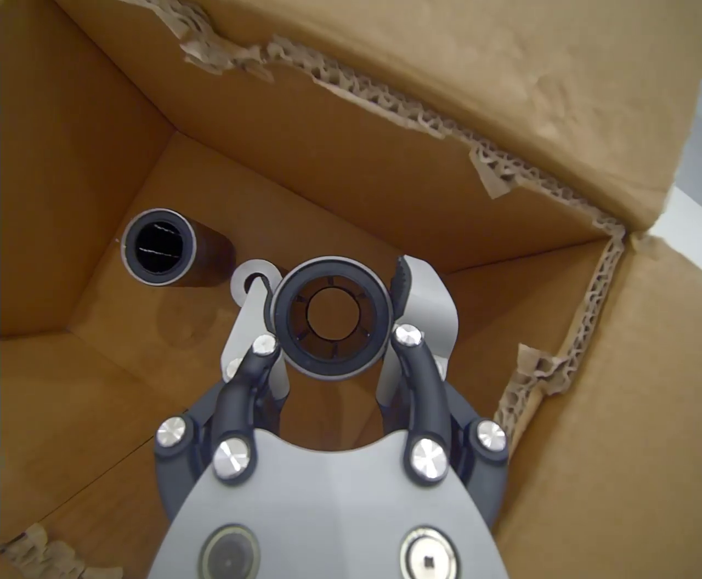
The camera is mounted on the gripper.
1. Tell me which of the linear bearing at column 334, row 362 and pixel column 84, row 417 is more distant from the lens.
pixel column 84, row 417
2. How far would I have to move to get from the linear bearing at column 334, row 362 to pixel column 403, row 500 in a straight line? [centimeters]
5.4
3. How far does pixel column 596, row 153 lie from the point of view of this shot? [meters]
0.077
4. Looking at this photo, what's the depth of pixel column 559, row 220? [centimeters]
9.1
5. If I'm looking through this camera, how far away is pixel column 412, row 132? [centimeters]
9.1
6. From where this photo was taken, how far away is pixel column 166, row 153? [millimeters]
240
